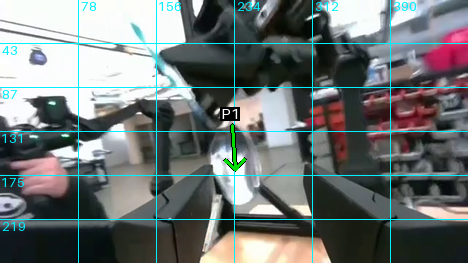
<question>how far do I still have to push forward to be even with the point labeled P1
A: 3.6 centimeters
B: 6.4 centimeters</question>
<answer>A</answer>
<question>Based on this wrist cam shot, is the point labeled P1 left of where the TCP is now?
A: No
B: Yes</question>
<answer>B</answer>
